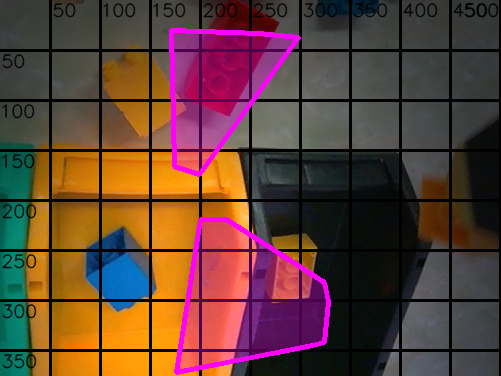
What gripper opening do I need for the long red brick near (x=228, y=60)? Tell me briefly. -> Around 1.4 in, I'd say.
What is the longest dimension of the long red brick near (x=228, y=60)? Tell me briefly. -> About 2.5 in, I think.
